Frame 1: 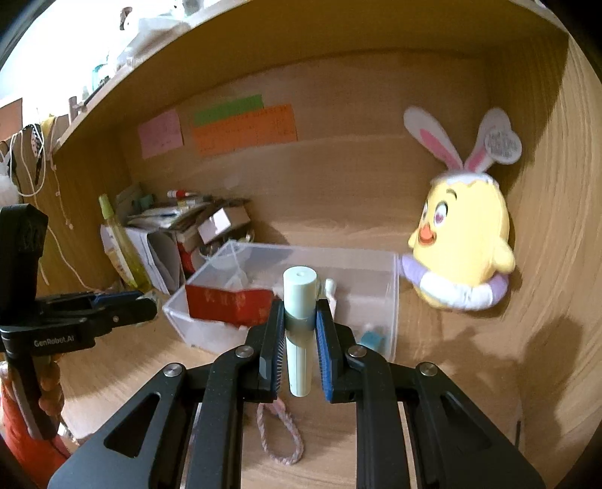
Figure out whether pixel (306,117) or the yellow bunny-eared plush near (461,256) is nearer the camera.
yellow bunny-eared plush near (461,256)

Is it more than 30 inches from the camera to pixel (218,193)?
nope

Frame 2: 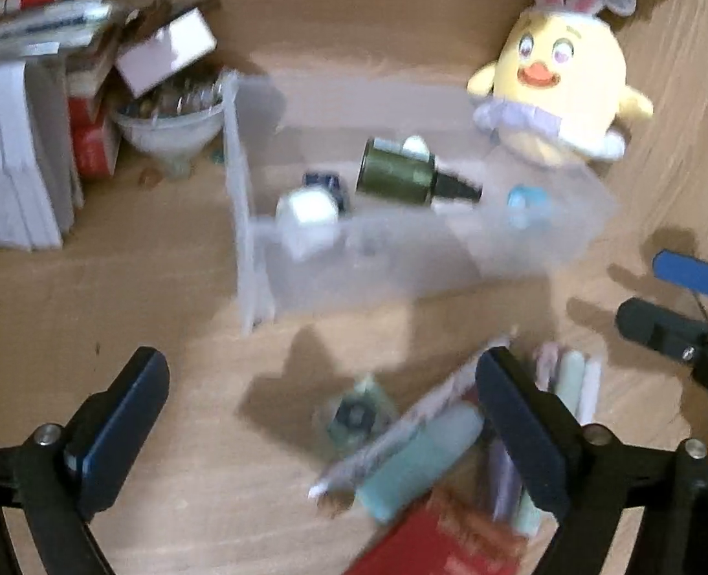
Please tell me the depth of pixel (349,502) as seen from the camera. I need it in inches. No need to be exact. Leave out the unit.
6

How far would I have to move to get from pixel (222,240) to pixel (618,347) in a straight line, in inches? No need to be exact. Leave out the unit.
12

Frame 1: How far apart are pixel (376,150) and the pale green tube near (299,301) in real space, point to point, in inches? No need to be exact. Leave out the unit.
12

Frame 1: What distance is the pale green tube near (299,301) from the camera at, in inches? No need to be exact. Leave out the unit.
4

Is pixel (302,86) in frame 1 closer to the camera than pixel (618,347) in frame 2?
nope

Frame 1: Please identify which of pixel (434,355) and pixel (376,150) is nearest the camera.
pixel (434,355)

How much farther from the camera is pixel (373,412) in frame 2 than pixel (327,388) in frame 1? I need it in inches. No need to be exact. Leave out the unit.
5

